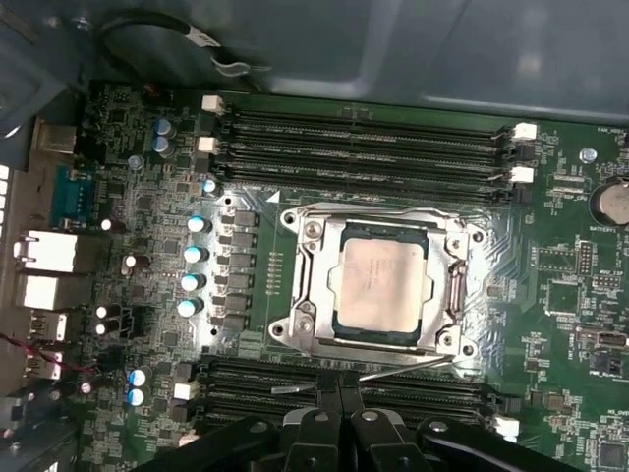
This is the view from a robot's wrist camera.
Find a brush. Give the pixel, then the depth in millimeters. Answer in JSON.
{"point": null, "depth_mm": null}
In this picture, how far from the camera is the socket at (x=378, y=285)? In millimeters, please. Answer in JSON.
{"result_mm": 186}
Find any metal cover. Give the pixel, then the depth in millimeters. Answer in JSON.
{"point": [306, 285], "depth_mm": 190}
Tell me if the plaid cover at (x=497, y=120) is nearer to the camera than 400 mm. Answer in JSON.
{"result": null}
